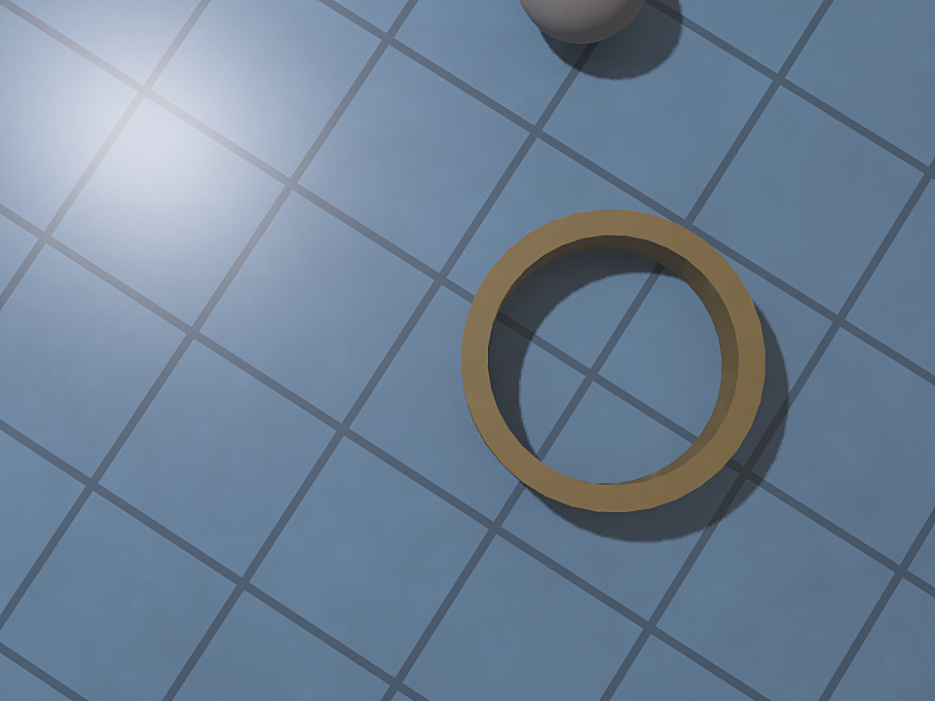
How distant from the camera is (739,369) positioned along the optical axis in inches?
13.90

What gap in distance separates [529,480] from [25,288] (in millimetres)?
175

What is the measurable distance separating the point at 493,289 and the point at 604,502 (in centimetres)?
7.2

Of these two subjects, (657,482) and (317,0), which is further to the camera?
(317,0)

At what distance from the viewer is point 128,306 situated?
14.93 inches

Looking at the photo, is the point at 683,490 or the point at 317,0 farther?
the point at 317,0

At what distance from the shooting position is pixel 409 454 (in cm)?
37.5

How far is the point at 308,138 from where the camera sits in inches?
15.11

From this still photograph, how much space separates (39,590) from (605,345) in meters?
0.20

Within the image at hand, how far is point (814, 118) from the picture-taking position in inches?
15.13

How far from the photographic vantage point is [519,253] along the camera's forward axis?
1.169 ft

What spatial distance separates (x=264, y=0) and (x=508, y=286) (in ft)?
0.42

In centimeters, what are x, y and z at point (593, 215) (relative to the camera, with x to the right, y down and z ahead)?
(3.9, -4.1, 35.7)

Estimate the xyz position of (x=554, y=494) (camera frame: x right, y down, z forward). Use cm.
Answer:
(2.6, 4.3, 35.0)

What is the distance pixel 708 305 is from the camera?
0.37m

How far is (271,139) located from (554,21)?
10.0 cm

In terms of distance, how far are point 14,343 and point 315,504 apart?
0.11m

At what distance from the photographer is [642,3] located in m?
0.36

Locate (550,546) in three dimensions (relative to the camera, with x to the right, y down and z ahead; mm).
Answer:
(27, 62, 372)

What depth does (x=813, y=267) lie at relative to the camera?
0.38m

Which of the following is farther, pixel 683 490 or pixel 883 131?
pixel 883 131
